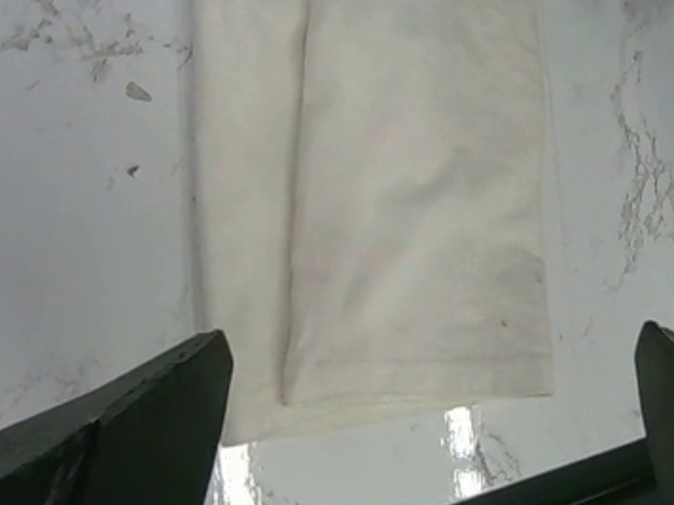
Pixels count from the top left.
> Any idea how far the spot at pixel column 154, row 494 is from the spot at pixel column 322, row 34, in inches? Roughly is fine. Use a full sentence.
Measured in 3D, the distance from the spot at pixel column 154, row 494 to the spot at pixel column 322, row 34 is 11 in.
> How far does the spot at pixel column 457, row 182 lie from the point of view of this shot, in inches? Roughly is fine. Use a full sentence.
Along the camera's viewing axis, the spot at pixel column 457, row 182 is 16 in out.
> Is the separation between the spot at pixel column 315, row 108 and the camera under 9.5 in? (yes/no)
No.
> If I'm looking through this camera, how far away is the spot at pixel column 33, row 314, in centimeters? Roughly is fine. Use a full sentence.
In this image, the depth of the spot at pixel column 33, row 314 is roughly 31 cm.
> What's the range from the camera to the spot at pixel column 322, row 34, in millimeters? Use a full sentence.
Measured from the camera, the spot at pixel column 322, row 34 is 364 mm away.
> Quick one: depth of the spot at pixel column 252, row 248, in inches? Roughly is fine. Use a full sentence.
The range from the camera to the spot at pixel column 252, row 248 is 14 in.
